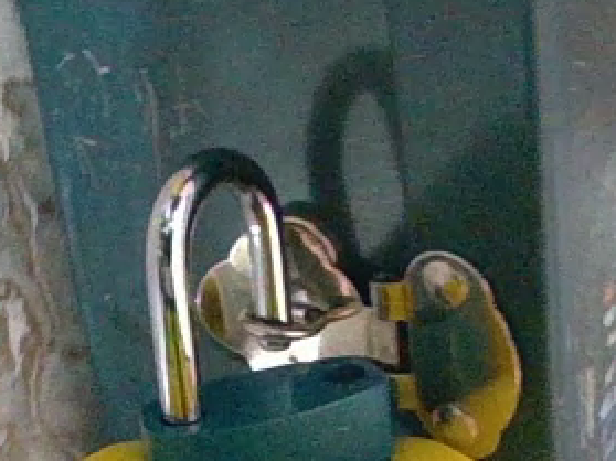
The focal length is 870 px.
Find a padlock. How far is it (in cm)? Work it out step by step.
Location: (270, 457)
Opposite edges: (145, 416), (384, 375)
Size in the image = √((384 - 145)² + (416 - 375)²) = 242 px
Actual size ≈ 2.3 cm
Distance = focal length × actual size / size in the image = 870 × 2.3 / 242 = 8.3 cm
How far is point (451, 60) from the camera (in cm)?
7.9
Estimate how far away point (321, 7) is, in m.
0.085
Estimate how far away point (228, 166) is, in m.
0.083
